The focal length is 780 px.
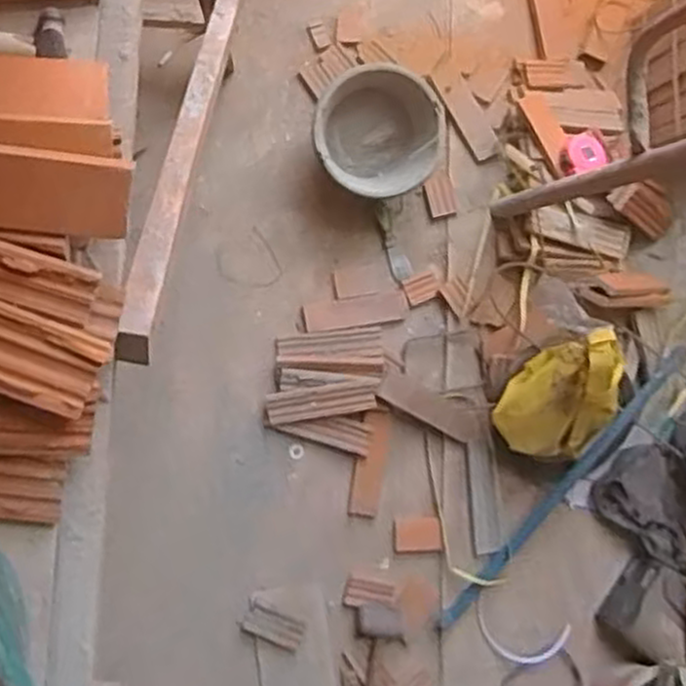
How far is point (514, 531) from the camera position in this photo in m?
1.829

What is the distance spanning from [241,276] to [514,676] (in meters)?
1.022

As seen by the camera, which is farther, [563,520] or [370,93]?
[563,520]

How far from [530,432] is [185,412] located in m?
0.711

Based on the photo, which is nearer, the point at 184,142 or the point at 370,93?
the point at 184,142

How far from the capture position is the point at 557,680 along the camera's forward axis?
188.3 centimetres

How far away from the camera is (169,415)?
167.7 cm

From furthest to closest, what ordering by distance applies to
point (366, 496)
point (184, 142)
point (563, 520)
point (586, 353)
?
point (563, 520), point (366, 496), point (586, 353), point (184, 142)

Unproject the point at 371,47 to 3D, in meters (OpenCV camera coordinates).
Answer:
(0.067, -0.687, 1.729)

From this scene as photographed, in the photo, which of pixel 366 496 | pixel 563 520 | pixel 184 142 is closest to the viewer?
pixel 184 142

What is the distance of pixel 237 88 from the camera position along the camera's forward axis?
1.720 m

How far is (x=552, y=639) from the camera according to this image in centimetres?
190.0

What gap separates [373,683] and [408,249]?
889 mm

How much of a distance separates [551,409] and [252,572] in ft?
2.254

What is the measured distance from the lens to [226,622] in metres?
1.703

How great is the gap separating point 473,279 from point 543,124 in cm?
38.6

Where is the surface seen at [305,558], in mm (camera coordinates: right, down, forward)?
(-91, 426, 1727)

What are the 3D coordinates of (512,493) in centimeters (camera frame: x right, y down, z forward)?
(34.4, 29.7, 182.2)

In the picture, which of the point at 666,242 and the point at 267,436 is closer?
the point at 267,436

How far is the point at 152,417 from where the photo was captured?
1.673m

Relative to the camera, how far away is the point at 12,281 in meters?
0.582

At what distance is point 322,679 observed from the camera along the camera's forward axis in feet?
5.696

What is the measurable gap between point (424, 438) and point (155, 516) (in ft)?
1.947
